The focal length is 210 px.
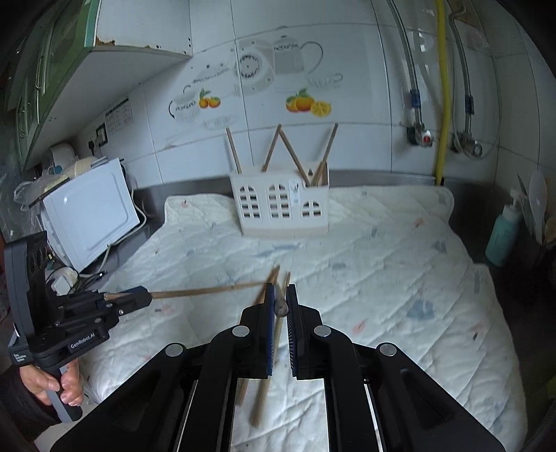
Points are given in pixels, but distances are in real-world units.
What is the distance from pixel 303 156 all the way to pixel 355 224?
195 millimetres

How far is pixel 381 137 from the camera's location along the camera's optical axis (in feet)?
1.29

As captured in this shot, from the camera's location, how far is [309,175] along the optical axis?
1.408 feet

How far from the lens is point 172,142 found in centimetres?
52.8

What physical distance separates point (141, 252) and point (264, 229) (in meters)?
0.32

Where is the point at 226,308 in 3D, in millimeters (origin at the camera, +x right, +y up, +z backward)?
(-75, -107, -298)

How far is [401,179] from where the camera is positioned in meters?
0.41

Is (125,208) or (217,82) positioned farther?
(125,208)

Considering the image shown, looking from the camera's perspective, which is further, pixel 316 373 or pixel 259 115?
pixel 259 115

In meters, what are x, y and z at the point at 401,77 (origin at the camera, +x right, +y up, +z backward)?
(0.265, 0.341, -0.303)

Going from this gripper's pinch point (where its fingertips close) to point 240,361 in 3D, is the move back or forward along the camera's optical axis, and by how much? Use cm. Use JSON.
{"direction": "back", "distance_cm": 6.0}

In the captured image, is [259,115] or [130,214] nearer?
[259,115]

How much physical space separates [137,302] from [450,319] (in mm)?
384

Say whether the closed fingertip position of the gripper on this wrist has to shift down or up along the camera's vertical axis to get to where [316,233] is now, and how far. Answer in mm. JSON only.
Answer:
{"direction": "up", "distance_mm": 43}

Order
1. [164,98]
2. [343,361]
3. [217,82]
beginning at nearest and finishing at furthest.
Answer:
[343,361] < [217,82] < [164,98]

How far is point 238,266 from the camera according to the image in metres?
0.38

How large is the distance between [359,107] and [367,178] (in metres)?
0.16

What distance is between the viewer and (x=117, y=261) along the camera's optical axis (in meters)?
0.48

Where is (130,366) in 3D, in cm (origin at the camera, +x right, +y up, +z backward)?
(-20.6, -18.1, -20.5)

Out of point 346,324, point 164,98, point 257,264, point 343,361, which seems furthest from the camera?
point 164,98

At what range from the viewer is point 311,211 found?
1.359ft

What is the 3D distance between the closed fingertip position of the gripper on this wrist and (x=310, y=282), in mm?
207

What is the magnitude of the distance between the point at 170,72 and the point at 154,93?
0.284ft

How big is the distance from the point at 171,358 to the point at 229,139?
0.52m

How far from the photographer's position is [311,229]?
0.43 m

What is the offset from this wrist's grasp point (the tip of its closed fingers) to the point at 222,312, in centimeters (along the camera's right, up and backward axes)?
(-8.1, -7.4, -16.4)

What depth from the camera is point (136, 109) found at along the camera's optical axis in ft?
1.59
